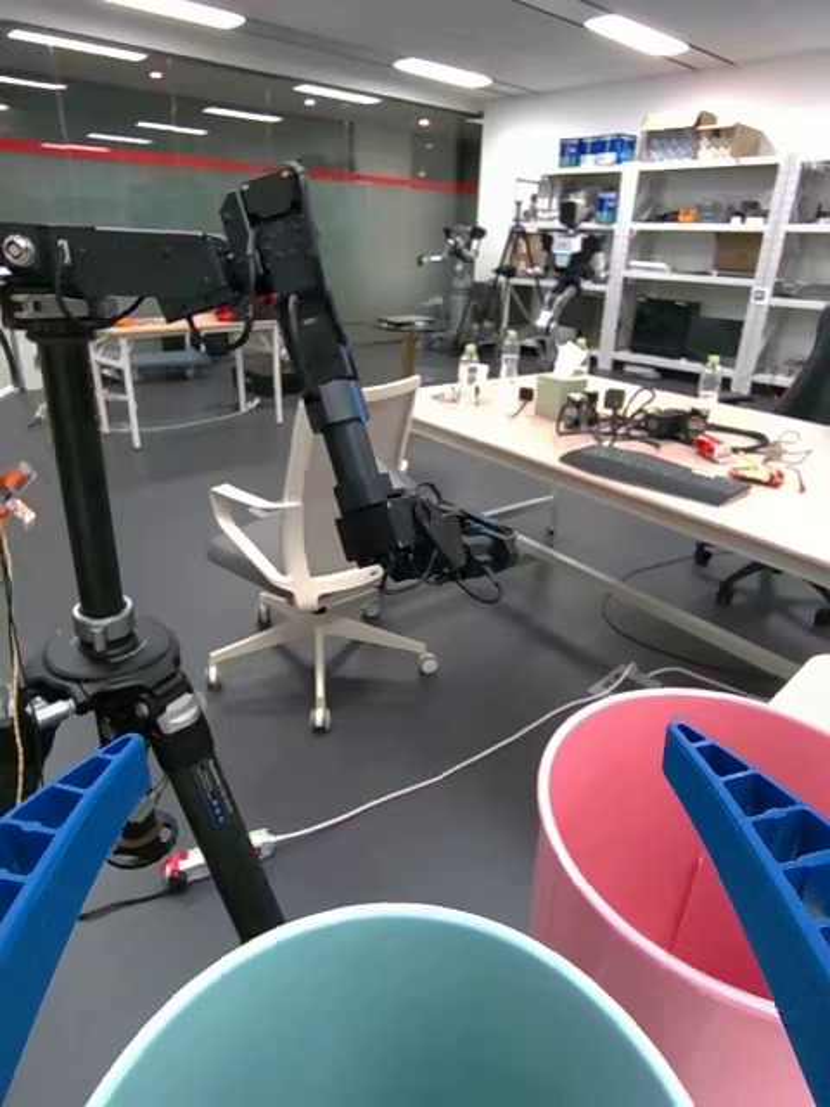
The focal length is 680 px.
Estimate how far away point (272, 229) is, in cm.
43.8
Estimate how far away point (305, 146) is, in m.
6.66
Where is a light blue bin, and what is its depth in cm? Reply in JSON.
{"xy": [381, 1005], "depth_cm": 23.1}
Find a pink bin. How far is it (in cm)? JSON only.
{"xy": [618, 874], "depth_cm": 37.4}
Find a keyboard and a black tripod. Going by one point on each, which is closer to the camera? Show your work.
Keyboard: at (612, 462), depth: about 166.8 cm
Black tripod: at (128, 675), depth: about 51.5 cm
Compare the depths: 51.5 < 166.8
Closer to the camera: black tripod
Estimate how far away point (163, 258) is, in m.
0.40
